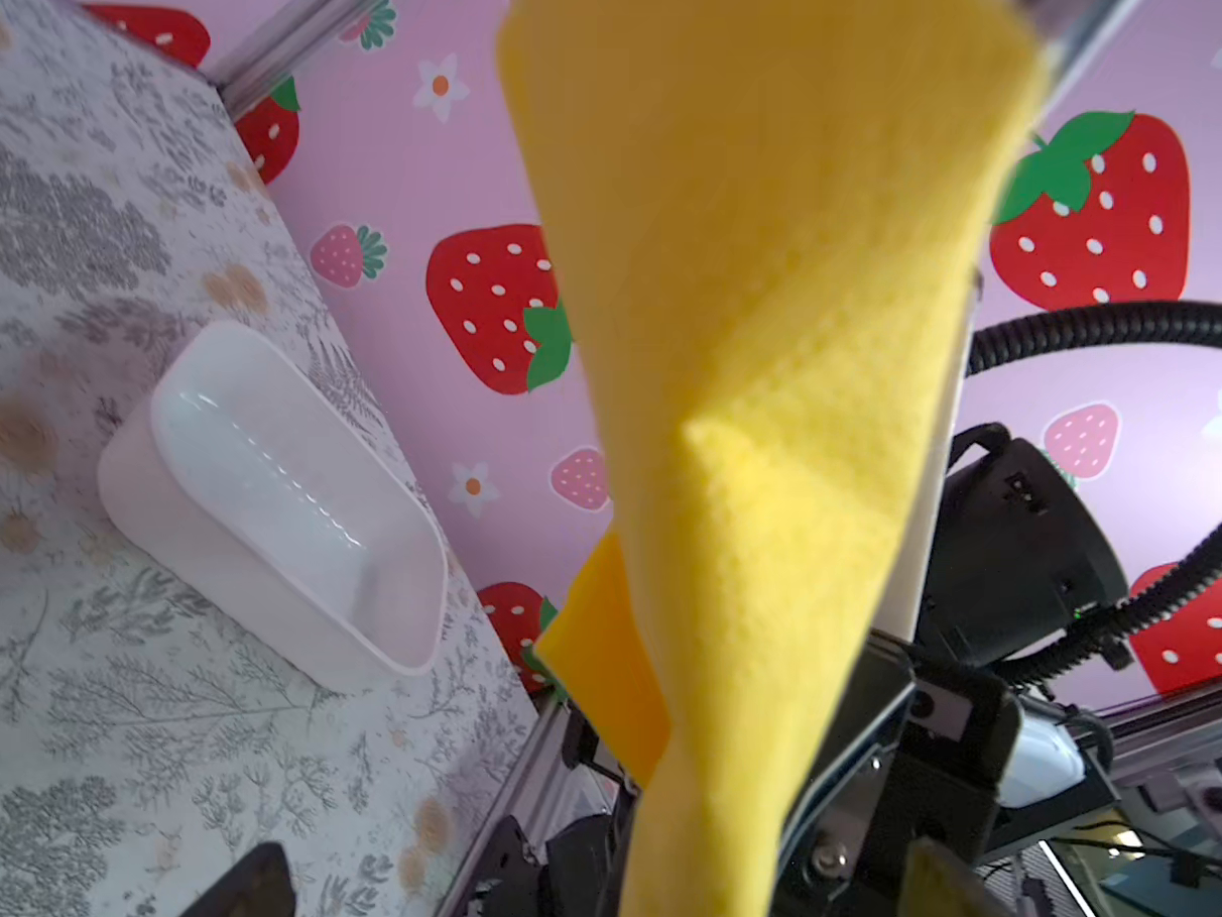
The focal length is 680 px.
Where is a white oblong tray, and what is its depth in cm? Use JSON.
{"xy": [280, 483], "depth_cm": 51.7}
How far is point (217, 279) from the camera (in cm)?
56.1
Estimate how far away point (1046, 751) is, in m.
0.395
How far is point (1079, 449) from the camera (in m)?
0.648
